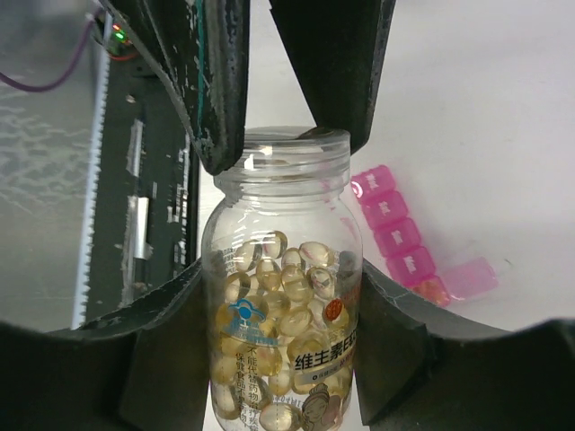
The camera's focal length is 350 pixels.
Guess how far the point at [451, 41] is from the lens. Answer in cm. Approximately 38.0 centimetres.
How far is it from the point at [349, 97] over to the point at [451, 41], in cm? ~36.5 centimetres
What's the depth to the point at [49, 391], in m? The depth is 0.044 metres.
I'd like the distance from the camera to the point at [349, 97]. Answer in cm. Approximately 9.4 centimetres.
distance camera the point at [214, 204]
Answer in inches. Estimated at 15.2 inches.
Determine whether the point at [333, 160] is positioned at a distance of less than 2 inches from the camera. No.
